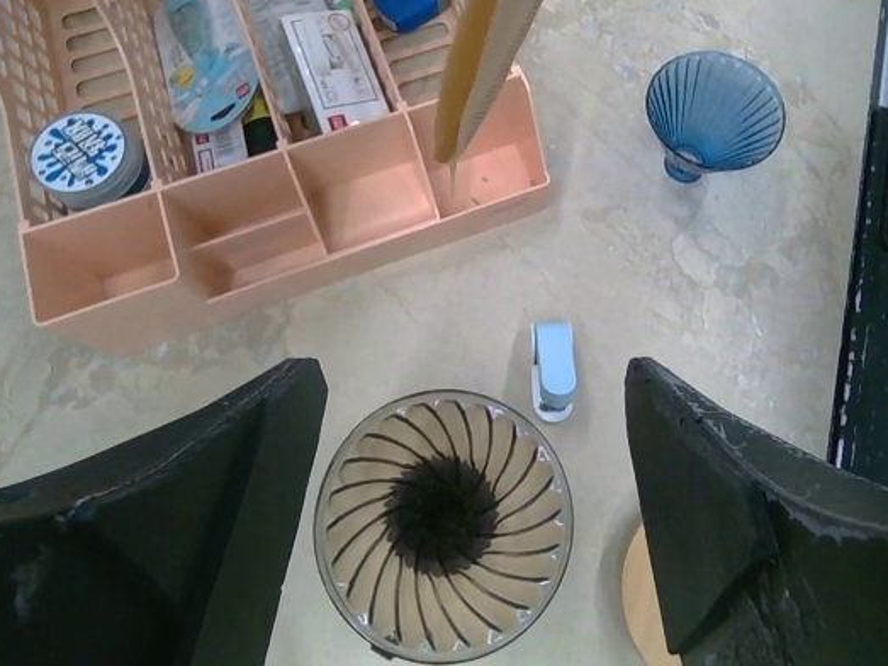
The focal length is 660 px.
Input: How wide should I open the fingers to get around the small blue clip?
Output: 27 millimeters
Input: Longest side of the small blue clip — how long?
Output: 68 millimeters
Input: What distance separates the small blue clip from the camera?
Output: 428 millimeters
